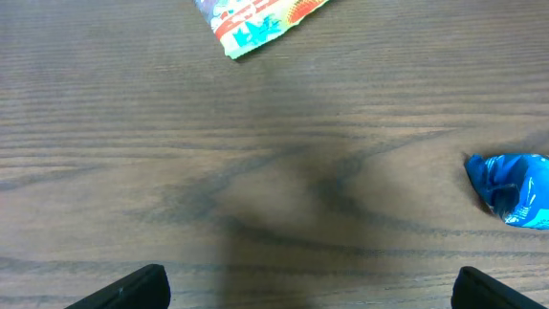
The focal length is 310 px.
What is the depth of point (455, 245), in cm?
19.4
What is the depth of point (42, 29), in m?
0.26
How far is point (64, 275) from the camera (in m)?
0.19
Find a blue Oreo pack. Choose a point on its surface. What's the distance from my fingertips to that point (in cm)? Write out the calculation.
Where the fingertips would meet: at (305, 282), depth ~ 9.5 cm
Blue Oreo pack: at (547, 192), depth ~ 16.5 cm
Ahead = object depth - fingertip depth = 16.5 - 9.5 = 7.0 cm
Right of the fingertips ~ 12.9 cm
Down from the fingertips ~ -2.3 cm
Total distance = sqrt(ahead**2 + right**2 + down**2) = sqrt(7.0**2 + 12.9**2 + (-2.3)**2) = 14.9 cm
